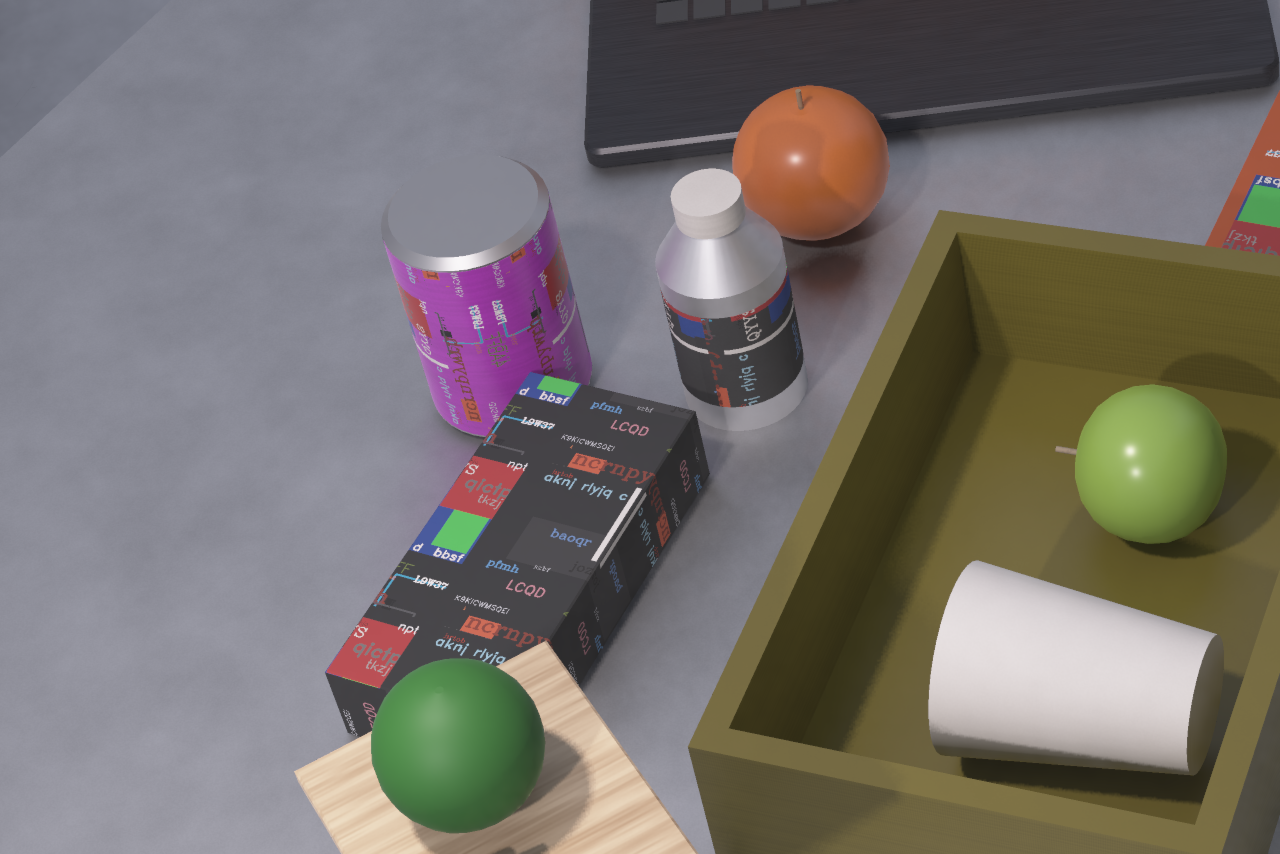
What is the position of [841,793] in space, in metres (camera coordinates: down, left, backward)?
(0.134, -0.073, -1.129)

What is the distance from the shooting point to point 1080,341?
1.33 metres

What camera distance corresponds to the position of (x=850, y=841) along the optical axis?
45.26 inches

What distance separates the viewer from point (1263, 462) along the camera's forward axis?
1.29m

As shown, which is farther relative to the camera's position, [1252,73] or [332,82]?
[332,82]

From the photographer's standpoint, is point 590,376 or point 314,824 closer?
point 314,824

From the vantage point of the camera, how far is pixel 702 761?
3.768 ft

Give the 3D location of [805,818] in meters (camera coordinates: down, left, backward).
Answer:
(0.145, -0.061, -1.150)

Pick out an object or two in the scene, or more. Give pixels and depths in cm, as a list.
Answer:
- bottle (729,306): 130.7 cm
- cup (1069,679): 114.7 cm

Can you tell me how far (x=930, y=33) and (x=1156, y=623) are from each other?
44.5cm

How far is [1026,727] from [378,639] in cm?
27.1

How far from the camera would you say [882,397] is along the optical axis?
4.122ft

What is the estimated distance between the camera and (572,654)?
1.26m

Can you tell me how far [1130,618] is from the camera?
1.16 m

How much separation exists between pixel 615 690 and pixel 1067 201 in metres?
0.34

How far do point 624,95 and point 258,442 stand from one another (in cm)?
26.2

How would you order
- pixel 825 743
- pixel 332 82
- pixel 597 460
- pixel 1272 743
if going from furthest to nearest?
1. pixel 332 82
2. pixel 597 460
3. pixel 825 743
4. pixel 1272 743

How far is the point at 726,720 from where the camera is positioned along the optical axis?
115.1 cm
